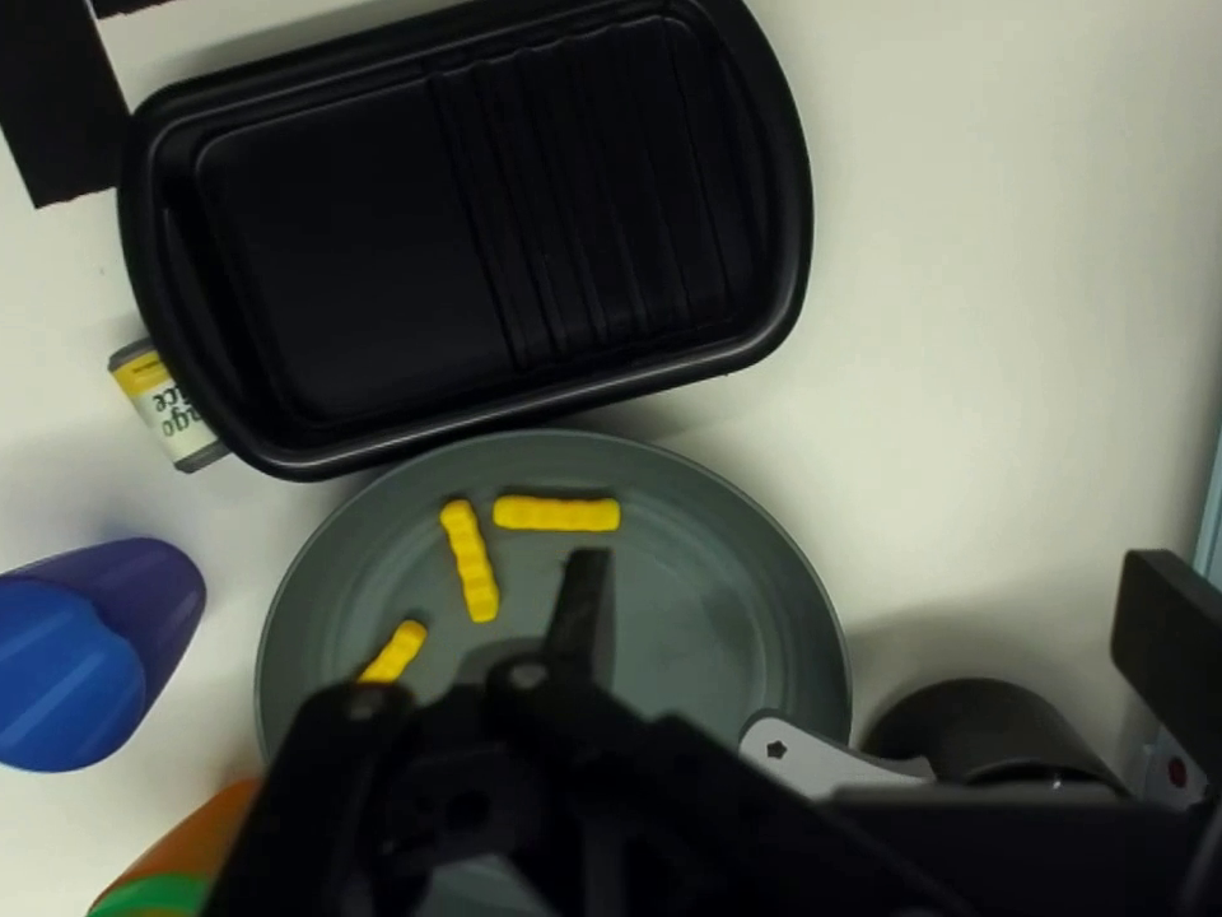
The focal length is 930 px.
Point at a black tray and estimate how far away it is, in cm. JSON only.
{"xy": [348, 279], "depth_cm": 38.6}
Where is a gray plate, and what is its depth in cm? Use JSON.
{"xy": [684, 605], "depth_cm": 42.3}
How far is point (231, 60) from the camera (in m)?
0.37
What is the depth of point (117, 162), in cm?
37.6
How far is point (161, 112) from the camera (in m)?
0.34
